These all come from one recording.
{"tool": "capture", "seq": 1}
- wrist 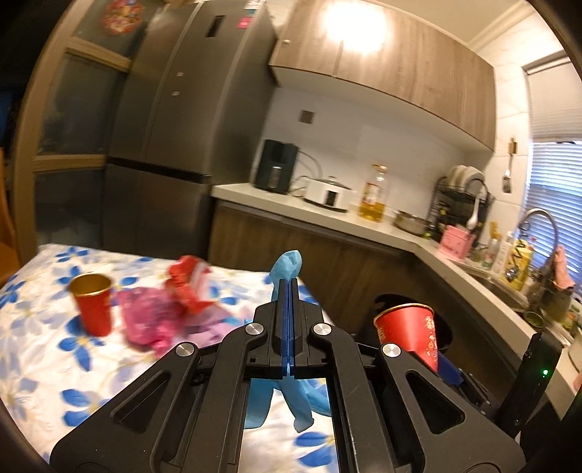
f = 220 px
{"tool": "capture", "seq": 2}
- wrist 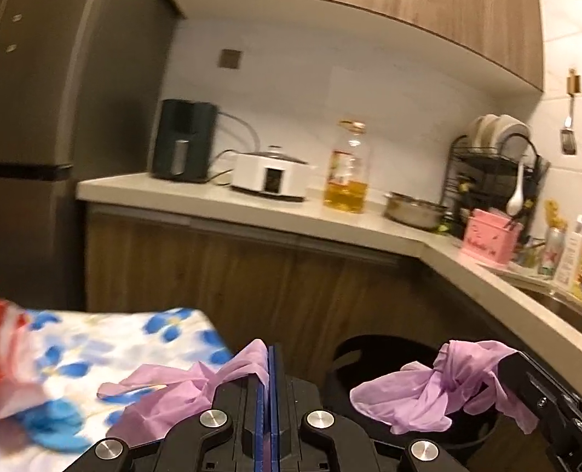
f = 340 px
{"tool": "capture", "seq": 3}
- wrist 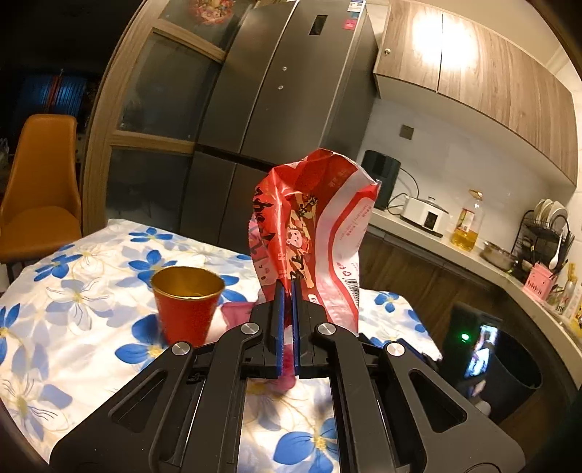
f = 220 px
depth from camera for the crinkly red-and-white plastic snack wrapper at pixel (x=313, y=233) 17.0 cm
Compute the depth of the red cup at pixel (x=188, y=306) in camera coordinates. 18.1 cm
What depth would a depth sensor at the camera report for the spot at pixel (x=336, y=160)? 15.8 cm
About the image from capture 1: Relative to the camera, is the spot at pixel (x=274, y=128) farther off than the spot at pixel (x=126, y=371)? yes
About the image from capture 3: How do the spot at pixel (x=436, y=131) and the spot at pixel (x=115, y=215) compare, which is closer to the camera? the spot at pixel (x=115, y=215)
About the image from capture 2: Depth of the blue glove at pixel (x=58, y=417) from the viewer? 21.6 cm
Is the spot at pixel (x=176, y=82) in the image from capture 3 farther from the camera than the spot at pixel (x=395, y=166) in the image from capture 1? no
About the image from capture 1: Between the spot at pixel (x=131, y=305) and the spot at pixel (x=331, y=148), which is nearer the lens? the spot at pixel (x=131, y=305)
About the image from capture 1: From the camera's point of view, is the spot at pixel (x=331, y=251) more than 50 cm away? yes
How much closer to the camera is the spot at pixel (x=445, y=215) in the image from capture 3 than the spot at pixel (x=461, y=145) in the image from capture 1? 20.6 cm
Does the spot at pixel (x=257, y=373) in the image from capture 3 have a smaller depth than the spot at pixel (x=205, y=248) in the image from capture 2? yes
